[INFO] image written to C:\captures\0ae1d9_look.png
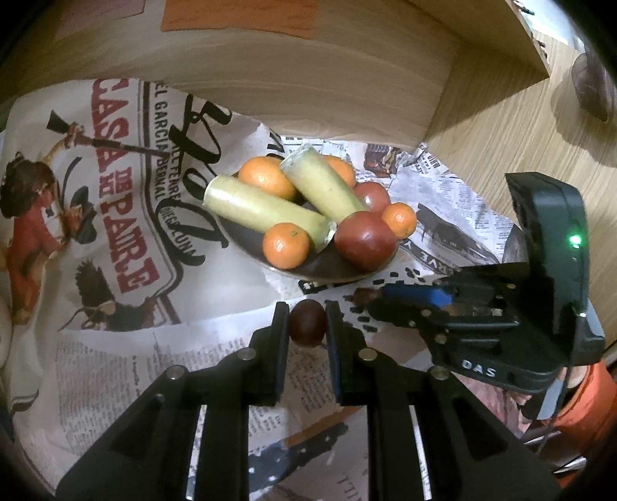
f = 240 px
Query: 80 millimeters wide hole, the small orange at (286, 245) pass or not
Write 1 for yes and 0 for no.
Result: 1
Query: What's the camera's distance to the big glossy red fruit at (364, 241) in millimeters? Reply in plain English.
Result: The camera is 173 millimeters from the big glossy red fruit at (364, 241).
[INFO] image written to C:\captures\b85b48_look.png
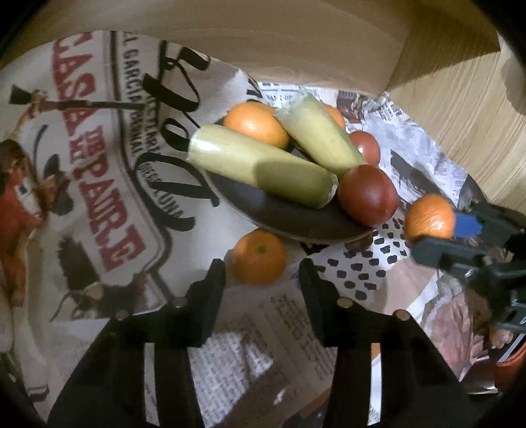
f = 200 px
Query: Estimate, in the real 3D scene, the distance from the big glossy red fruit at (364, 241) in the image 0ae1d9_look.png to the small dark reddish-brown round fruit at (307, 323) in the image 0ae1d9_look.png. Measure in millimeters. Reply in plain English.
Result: Around 87 millimeters, point to point.
